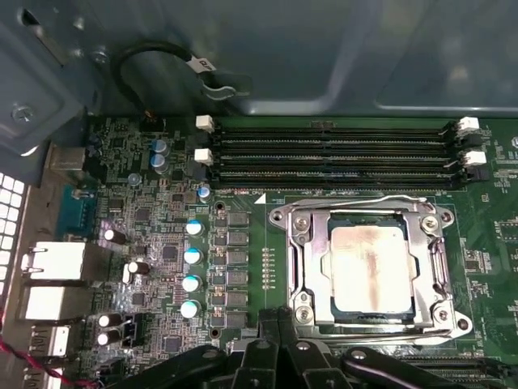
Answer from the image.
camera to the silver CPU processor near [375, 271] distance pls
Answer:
Approx. 16.3 centimetres.
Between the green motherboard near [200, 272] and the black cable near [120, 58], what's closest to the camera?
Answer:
The black cable.
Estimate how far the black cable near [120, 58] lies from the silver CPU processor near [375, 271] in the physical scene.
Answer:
Approx. 15.7 centimetres.
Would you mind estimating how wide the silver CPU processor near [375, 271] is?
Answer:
Approx. 8.3 centimetres.
